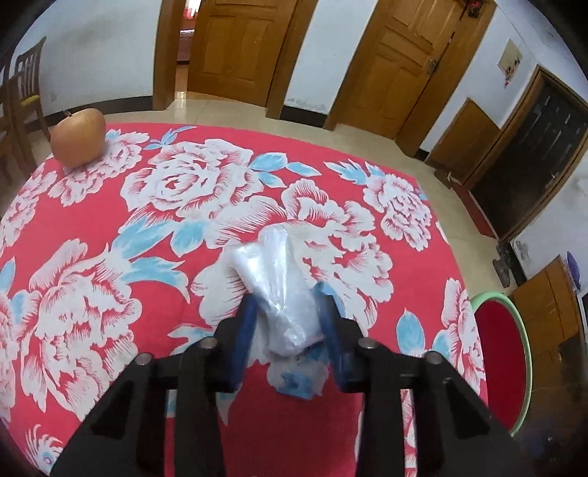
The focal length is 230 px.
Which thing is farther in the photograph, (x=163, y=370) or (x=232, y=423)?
(x=232, y=423)

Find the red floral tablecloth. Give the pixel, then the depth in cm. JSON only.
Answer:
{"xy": [147, 228], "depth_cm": 14.3}

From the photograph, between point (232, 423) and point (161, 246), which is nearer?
point (232, 423)

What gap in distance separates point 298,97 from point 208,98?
29.96 inches

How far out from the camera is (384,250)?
7.70 inches

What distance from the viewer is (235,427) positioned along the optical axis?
88 mm

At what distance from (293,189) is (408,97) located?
2.182m

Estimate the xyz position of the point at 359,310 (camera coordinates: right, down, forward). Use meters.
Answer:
(0.049, 0.049, 0.153)

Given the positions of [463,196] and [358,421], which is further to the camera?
[463,196]

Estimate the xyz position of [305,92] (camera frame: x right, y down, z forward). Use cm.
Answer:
(9.8, -107.1, 135.5)

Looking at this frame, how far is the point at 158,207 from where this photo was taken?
15.6 cm

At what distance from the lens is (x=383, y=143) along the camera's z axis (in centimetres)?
183.7

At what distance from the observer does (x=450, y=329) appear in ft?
0.531

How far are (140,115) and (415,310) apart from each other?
184.4 cm

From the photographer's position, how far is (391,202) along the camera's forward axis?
0.247m

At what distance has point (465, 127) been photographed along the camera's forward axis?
4.885 ft

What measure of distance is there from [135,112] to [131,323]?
1.845m

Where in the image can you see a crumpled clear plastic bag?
(274,279)

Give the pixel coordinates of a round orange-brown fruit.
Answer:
(78,138)

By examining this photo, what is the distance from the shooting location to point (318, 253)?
17.2 cm
